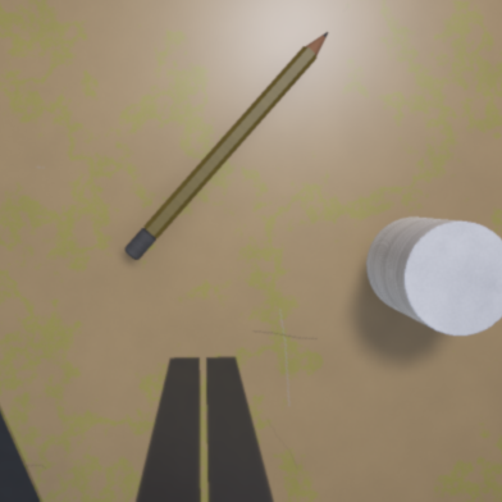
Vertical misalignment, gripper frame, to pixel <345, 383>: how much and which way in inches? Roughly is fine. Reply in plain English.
Estimate: 5 in down.
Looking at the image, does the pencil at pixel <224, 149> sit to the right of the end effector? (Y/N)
Y.
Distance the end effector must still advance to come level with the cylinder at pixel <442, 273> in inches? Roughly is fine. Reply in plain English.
The cylinder at pixel <442, 273>: 6 in.
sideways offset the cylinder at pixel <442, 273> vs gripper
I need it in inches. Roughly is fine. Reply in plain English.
For the cylinder at pixel <442, 273>: 4 in right.
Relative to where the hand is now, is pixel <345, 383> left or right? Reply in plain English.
I'd say right.
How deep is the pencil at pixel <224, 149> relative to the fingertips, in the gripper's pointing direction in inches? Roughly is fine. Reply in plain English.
Approximately 8 in.
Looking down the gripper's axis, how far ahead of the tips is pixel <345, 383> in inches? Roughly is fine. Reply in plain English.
Still 7 in.
